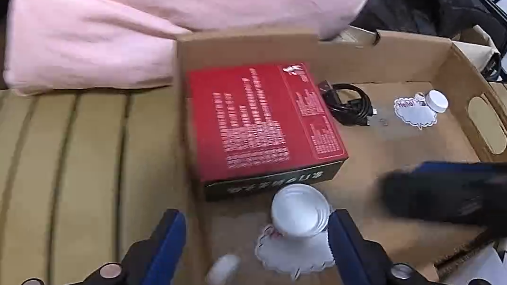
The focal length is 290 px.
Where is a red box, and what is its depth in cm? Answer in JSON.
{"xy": [262, 117], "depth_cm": 20.9}
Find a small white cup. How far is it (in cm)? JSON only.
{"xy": [299, 212], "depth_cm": 19.1}
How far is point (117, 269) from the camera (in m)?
0.075
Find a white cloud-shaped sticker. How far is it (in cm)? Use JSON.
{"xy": [291, 257], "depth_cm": 18.8}
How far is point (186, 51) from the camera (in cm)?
21.8
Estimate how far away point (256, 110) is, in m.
0.213
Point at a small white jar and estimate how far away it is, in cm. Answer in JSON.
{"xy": [438, 101], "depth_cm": 28.6}
